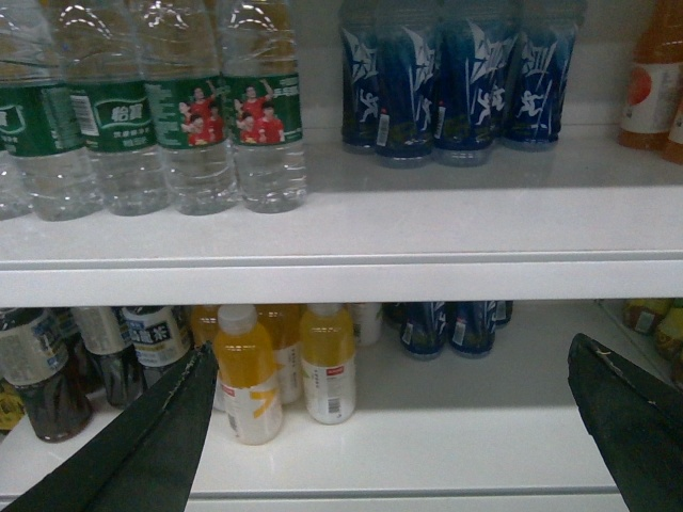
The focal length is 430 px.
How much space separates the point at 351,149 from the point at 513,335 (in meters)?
0.393

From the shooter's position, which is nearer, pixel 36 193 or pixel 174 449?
pixel 174 449

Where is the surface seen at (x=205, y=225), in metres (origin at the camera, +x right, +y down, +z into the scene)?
(-0.126, -0.036, 0.377)

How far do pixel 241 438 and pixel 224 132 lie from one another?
13.88 inches

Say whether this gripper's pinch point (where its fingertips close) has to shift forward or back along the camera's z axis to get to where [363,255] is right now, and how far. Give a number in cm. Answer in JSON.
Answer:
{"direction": "forward", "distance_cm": 22.7}

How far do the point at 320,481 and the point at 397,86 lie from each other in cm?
44.6

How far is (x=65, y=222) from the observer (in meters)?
0.389

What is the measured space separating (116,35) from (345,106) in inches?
11.02

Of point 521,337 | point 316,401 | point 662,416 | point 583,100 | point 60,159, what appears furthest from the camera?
point 521,337

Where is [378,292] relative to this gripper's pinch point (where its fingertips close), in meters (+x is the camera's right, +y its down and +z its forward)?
(0.013, -0.002, 0.227)

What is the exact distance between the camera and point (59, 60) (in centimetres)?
33.6

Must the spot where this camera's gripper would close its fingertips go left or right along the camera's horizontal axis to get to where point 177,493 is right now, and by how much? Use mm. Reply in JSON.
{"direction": "left", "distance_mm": 42}

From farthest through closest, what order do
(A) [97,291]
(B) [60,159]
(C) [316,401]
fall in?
1. (C) [316,401]
2. (B) [60,159]
3. (A) [97,291]

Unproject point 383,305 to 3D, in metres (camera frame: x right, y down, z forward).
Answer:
(0.055, 0.065, 0.703)

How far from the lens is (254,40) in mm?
325

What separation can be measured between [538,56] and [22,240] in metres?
0.559

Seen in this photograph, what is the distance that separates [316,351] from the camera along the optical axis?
49.0cm

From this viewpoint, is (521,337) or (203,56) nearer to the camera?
(203,56)

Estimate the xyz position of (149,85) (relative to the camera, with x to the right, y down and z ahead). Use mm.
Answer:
(-157, -142, 337)

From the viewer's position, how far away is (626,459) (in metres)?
0.083

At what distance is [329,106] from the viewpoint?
597 millimetres

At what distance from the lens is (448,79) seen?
47.0 centimetres

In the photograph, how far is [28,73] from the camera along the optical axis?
13.08 inches

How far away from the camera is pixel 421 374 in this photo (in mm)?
622

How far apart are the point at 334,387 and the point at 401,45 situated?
38.5cm

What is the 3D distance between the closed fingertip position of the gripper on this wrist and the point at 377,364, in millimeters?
554

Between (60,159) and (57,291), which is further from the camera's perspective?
(60,159)
